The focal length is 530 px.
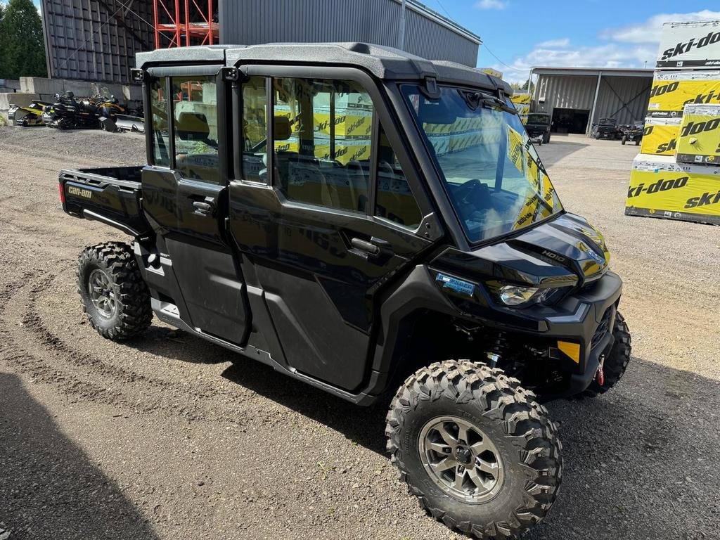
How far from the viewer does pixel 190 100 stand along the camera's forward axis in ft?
11.3

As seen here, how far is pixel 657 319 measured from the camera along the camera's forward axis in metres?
5.55

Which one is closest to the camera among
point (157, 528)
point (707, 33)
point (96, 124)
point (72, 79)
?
point (157, 528)

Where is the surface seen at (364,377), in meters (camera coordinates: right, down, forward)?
(0.03, 0.61, 3.03)

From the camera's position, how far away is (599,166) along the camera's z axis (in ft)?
65.4

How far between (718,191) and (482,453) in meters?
10.1

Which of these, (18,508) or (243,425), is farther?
(243,425)

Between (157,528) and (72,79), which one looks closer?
(157,528)

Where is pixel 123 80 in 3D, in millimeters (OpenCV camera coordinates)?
(-14959, -11981, 33688)

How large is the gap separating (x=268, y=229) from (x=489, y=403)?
1.57m

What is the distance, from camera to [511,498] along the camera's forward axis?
252 centimetres

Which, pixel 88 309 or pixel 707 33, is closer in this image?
pixel 88 309

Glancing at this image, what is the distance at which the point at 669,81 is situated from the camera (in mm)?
11469

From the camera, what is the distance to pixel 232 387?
399 centimetres

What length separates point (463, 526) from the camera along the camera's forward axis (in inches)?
105

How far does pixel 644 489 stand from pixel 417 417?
1.50 m

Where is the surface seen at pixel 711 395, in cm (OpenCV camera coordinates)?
(275, 98, 416)

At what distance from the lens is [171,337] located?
15.7 feet

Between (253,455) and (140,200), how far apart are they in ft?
6.89

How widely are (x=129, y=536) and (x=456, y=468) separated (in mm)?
1655

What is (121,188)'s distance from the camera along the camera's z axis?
430cm

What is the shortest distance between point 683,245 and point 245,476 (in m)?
8.35

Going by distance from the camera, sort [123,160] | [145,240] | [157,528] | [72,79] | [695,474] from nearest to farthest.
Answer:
[157,528]
[695,474]
[145,240]
[123,160]
[72,79]
